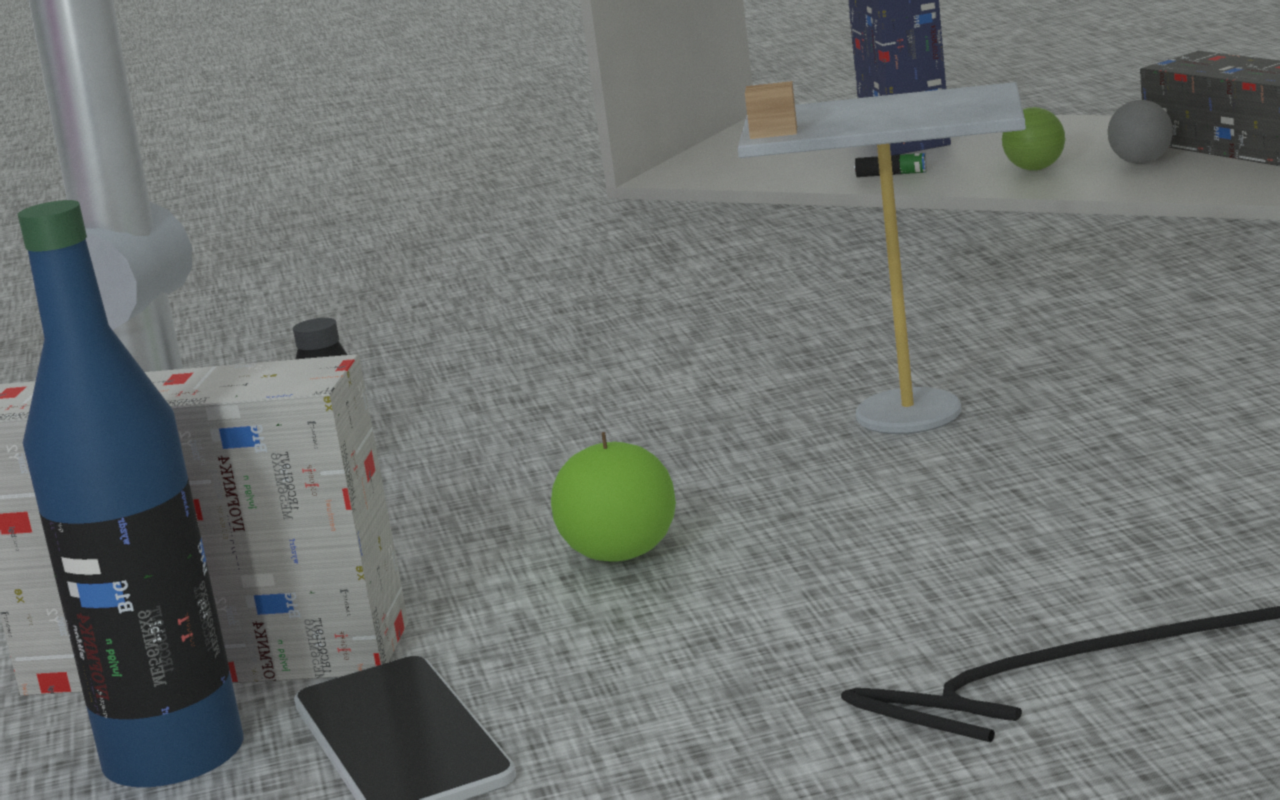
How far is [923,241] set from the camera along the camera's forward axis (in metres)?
1.87

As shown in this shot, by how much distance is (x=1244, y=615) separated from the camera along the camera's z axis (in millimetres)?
1148

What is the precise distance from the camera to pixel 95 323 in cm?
108.3

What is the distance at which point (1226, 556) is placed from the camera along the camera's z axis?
4.031 feet

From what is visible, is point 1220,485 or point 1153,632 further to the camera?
point 1220,485

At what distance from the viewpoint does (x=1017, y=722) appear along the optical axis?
1086 mm

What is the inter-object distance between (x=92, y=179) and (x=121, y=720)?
43.9 centimetres

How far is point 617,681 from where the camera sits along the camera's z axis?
1.18m

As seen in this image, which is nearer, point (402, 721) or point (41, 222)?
point (41, 222)

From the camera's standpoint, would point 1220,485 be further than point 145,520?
Yes

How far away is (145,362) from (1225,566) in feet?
2.34

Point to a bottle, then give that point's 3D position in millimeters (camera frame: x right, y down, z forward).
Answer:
[121,530], at (-257, 65, 1091)

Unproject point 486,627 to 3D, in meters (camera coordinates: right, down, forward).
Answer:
(-0.088, 0.131, 1.267)

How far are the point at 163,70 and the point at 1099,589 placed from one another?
2.22m

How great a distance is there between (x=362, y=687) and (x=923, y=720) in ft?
1.02

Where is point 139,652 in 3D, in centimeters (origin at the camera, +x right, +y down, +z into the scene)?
(-25.3, 12.8, 111.3)

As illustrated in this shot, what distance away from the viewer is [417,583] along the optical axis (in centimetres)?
133.8

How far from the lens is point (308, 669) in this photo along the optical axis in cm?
123.1
